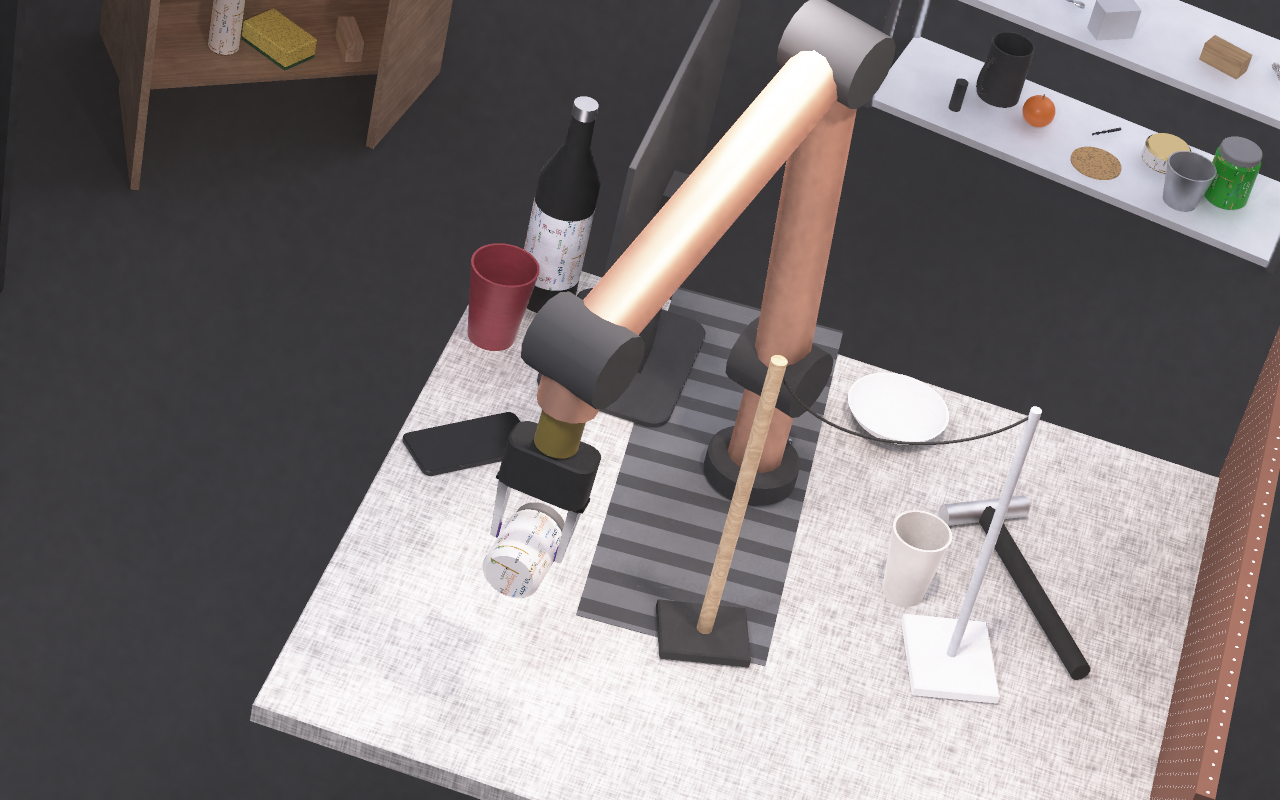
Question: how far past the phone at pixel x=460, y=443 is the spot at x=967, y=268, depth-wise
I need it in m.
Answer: 1.72 metres.

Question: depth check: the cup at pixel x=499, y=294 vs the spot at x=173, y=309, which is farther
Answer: The spot at x=173, y=309.

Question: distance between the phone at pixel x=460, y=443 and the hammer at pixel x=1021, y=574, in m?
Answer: 0.68 metres.

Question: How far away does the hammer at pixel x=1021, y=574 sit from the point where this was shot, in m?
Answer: 3.92 metres.

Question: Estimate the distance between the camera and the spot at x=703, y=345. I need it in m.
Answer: 4.17 metres.

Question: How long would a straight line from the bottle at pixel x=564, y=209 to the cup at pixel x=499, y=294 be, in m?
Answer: 0.14 metres.

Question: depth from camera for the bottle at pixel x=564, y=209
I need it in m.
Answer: 4.05 metres.

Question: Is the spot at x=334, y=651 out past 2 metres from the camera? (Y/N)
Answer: Y.

